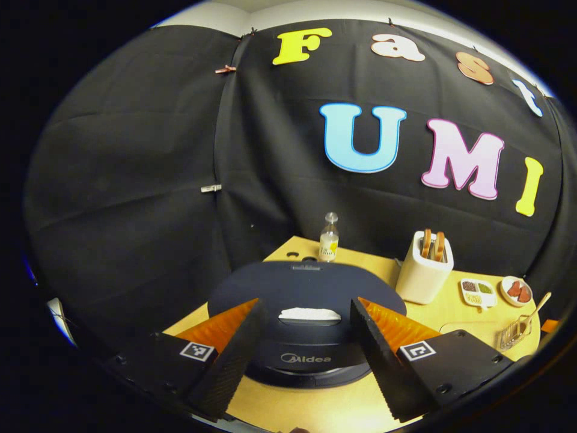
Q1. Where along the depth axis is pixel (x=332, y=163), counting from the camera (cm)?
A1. About 72.4 centimetres.

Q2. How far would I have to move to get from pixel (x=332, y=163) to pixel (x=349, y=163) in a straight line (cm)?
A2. Somewhere around 6.8 centimetres.

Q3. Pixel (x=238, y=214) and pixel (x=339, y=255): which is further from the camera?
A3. My answer is pixel (x=238, y=214).

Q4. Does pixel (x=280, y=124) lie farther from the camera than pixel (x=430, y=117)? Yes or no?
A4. yes

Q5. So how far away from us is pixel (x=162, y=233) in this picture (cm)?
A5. Roughly 69.1 centimetres.

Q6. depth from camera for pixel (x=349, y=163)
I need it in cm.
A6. It's roughly 69.3 centimetres from the lens.

